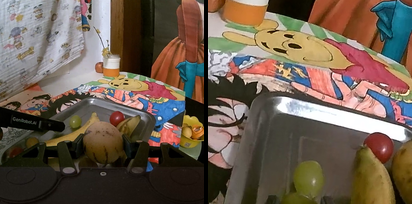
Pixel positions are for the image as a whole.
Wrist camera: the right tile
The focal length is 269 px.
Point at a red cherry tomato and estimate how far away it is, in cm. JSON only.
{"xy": [380, 145], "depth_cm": 24.4}
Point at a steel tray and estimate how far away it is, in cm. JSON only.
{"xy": [282, 119], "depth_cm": 26.9}
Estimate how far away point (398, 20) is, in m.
0.678
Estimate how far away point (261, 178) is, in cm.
20.2
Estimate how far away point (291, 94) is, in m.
0.285
